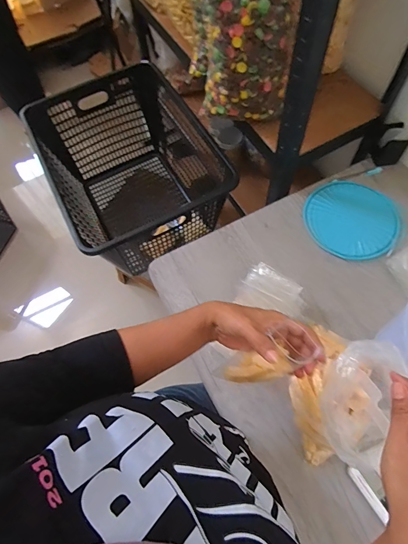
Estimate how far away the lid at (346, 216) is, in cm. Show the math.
Opposite edges: (303, 219), (401, 219)
True size: about 22.6 cm
Apparent size = 401 - 303 = 98 px
Focal length: about 330 px
Depth = focal length * true size / apparent size = 330 * 22.6 / 98 = 76.1 cm
